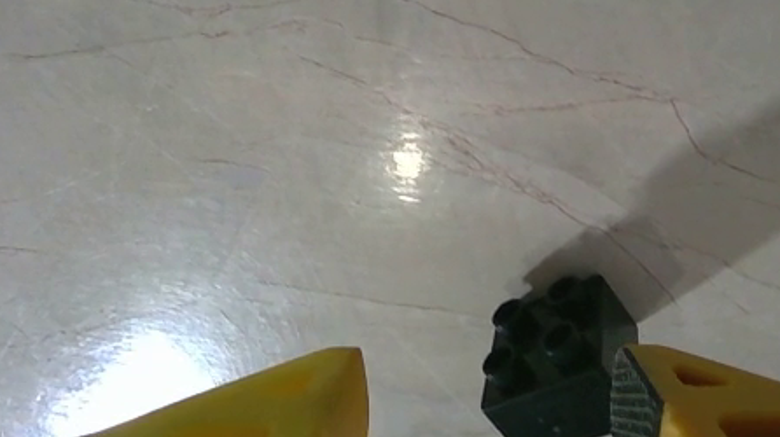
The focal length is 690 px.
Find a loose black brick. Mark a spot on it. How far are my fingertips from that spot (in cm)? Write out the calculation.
Where the fingertips would meet: at (491, 383), depth: about 9.3 cm
Loose black brick: at (555, 364), depth: about 15.3 cm
Forward = object depth - fingertip depth = 15.3 - 9.3 = 6.0 cm
Right of the fingertips: about 1.5 cm
Down from the fingertips: about 1.8 cm
Total distance = sqrt(forward^2 + right^2 + down^2) = sqrt(6.0^2 + 1.5^2 + 1.8^2) = 6.4 cm
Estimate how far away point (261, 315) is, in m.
0.197
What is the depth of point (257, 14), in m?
0.155
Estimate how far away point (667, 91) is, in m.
0.148
